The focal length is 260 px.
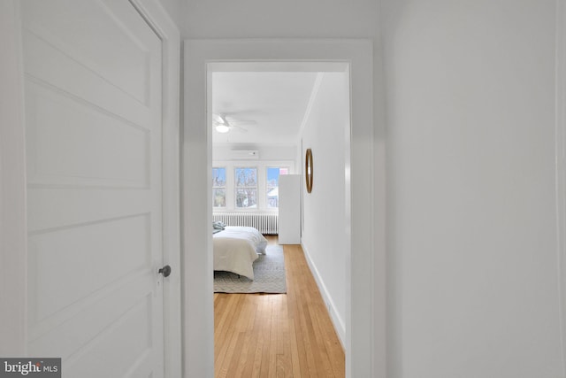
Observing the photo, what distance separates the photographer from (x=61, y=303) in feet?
2.23

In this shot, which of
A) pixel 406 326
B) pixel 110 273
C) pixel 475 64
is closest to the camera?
pixel 475 64

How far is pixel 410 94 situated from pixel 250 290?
9.08 feet

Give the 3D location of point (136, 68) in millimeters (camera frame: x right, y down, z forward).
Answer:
(-574, -472, 1001)

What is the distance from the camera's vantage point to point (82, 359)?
0.75m

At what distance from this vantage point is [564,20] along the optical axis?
0.48 meters

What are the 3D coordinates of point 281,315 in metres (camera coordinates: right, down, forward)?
(-0.01, 1.23, 2.48)

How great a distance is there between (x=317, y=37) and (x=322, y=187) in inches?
76.3

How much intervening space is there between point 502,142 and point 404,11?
0.76 meters

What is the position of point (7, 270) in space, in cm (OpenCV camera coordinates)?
(-53, 16, 49)

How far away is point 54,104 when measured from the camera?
651mm

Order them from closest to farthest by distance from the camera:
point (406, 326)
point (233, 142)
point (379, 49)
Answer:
point (406, 326)
point (379, 49)
point (233, 142)

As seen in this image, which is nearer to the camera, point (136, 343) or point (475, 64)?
point (475, 64)

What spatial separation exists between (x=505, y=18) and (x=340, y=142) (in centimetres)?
152

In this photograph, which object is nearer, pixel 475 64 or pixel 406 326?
pixel 475 64

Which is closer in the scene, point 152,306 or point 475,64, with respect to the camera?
point 475,64

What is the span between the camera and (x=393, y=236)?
1.22 meters

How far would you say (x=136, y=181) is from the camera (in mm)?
1004

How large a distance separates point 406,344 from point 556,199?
0.88m

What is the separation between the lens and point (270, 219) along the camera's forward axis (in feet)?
22.0

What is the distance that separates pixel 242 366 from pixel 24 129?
6.13ft

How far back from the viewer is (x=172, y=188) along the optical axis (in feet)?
4.09

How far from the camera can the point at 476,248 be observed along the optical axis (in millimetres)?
721
